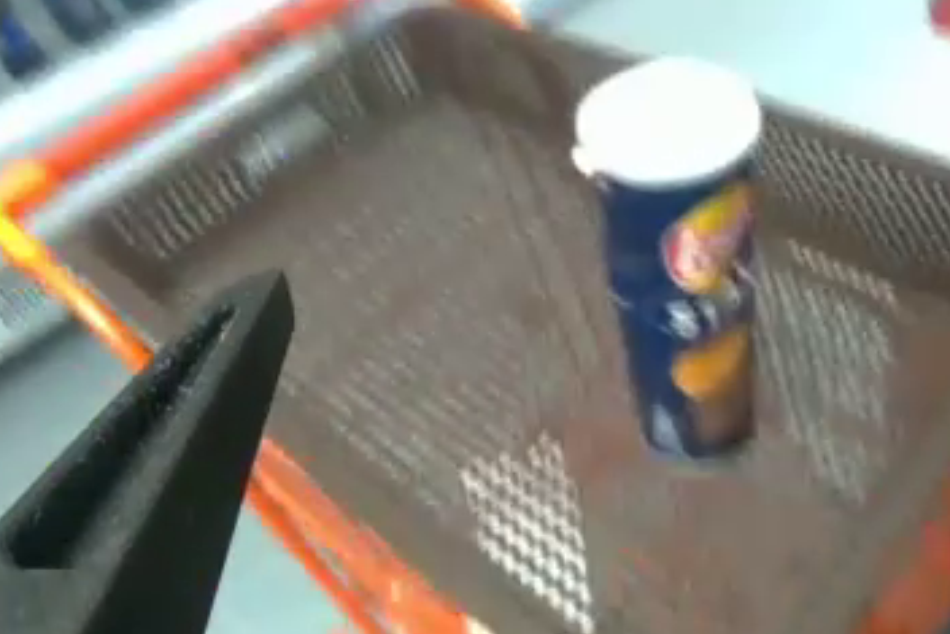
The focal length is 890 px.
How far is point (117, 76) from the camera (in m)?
1.55
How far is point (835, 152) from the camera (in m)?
0.52
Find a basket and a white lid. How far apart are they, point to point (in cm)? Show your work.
Basket: pixel (662, 586), depth ≈ 45.6 cm
White lid: pixel (667, 117), depth ≈ 34.9 cm
Difference across the image ≈ 21.2 cm
Depth difference = 45.6 − 34.9 = 10.7 cm
Distance = √(difference across the image² + depth difference²) = √(21.2² + 10.7²) = 23.7 cm
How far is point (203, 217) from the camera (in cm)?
64.1
